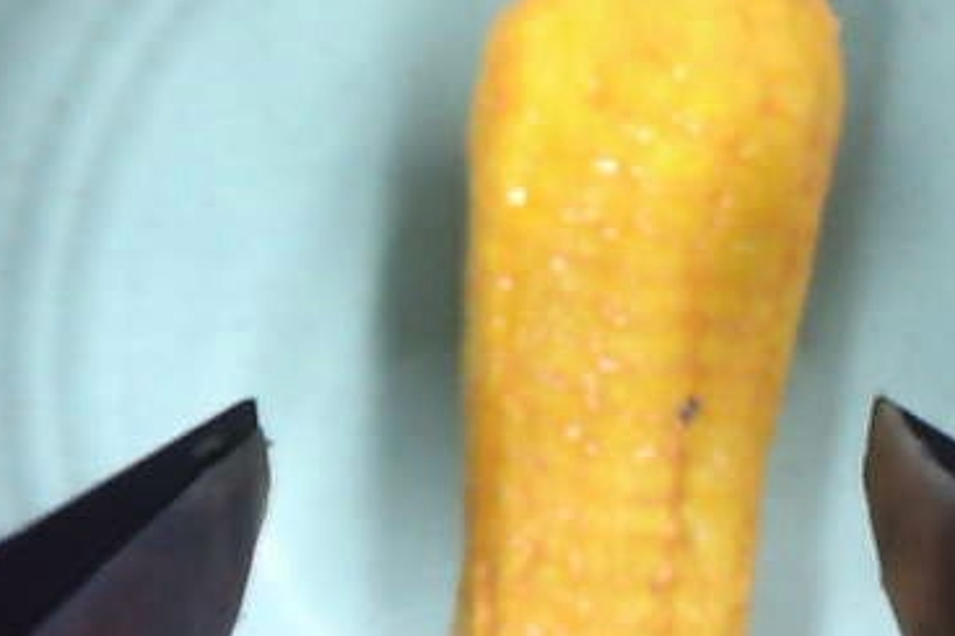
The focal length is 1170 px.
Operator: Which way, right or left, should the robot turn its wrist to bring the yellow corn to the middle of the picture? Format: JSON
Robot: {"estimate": "right"}
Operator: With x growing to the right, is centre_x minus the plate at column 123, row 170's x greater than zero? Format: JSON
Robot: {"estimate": "yes"}
